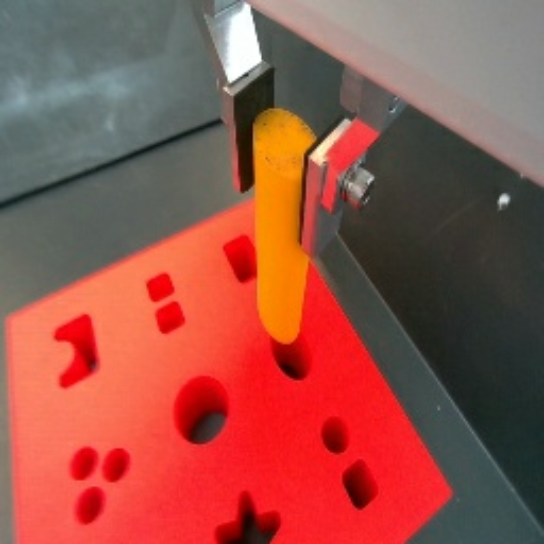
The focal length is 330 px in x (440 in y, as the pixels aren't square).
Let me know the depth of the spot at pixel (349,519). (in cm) 18.9
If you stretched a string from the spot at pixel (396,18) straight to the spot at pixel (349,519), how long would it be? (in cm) 19.2
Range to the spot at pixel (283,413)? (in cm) 21.9
